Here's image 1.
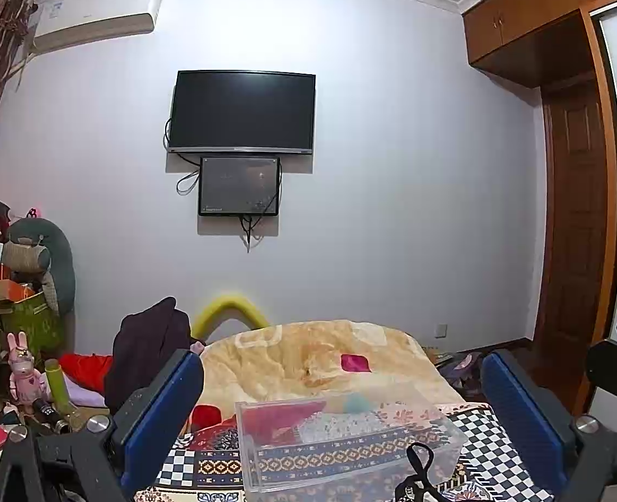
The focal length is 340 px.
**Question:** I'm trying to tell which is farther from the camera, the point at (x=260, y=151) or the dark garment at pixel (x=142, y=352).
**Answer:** The point at (x=260, y=151)

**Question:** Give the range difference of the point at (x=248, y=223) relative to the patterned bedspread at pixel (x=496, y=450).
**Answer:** 1.33 m

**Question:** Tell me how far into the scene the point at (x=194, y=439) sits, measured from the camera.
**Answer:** 0.51 m

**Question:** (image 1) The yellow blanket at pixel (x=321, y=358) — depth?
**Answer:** 0.93 m

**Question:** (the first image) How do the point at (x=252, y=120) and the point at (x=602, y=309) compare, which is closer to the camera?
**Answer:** The point at (x=602, y=309)

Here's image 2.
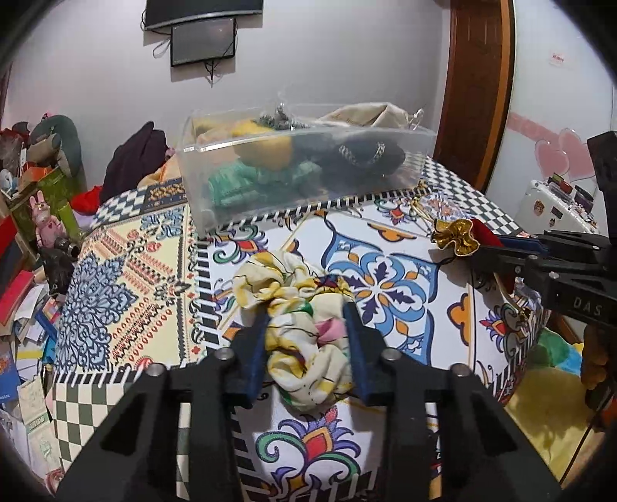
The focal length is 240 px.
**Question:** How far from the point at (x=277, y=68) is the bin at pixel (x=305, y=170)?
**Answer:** 1.53 m

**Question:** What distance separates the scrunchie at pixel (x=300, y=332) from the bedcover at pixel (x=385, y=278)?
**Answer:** 0.08 m

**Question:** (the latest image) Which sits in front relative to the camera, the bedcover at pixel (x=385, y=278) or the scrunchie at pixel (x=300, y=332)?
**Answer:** The scrunchie

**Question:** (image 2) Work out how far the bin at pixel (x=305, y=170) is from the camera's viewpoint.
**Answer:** 0.19 m

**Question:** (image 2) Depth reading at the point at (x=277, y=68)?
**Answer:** 1.22 m

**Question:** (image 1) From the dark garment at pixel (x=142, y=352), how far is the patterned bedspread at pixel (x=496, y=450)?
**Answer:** 0.92 m

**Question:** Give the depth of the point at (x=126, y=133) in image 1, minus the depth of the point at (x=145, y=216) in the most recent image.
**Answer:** 1.30 m

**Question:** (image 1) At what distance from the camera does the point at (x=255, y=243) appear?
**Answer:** 1.71 m

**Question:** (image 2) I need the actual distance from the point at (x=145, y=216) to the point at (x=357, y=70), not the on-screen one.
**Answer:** 1.84 m

